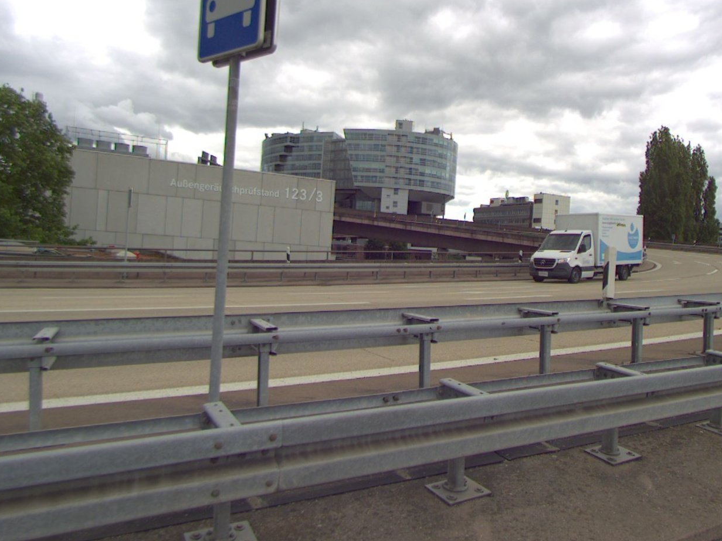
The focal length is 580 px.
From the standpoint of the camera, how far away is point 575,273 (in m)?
23.7

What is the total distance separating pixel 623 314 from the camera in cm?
603

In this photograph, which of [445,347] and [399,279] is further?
[399,279]

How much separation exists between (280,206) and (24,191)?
2909 centimetres

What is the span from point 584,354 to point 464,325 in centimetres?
178

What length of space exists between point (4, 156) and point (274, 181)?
97.3 ft

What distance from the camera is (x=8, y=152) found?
45183 mm

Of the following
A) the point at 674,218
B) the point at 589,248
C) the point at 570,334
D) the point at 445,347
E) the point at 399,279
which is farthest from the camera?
the point at 674,218

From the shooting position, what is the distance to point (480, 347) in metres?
6.89

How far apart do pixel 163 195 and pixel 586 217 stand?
53888 mm

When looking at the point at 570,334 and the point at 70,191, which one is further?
the point at 70,191

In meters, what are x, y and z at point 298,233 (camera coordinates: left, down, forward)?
(7.80, -4.54, 74.13)

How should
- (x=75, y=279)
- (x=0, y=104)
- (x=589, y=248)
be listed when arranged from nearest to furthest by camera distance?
(x=75, y=279)
(x=589, y=248)
(x=0, y=104)

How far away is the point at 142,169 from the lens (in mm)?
66751

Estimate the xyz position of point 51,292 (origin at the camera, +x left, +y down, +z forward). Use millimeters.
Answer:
(7219, 477, 14128)

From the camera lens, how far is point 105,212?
65636 millimetres

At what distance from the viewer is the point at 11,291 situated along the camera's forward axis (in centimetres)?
1438

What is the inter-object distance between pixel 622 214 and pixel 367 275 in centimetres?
1253

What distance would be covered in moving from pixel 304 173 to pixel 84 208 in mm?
25024

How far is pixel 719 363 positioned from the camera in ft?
12.8

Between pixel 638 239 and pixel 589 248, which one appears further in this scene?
pixel 638 239

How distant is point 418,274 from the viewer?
24.2 meters

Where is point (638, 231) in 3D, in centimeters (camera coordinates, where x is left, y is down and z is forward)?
(-1347, -181, 2704)
